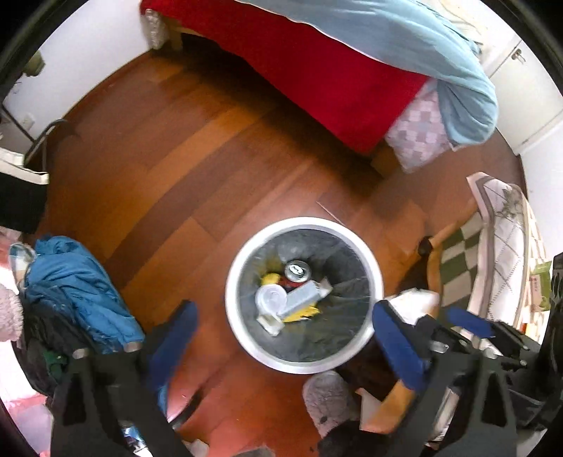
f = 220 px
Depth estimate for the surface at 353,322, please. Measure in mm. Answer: approximately 361 mm
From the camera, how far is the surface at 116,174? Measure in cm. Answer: approximately 60.7 cm
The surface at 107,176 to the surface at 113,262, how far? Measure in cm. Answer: approximately 34.4 cm
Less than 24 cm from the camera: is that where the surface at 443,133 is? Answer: no
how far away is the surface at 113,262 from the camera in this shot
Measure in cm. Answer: approximately 53.8 cm
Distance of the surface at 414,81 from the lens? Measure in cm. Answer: approximately 33.2 cm
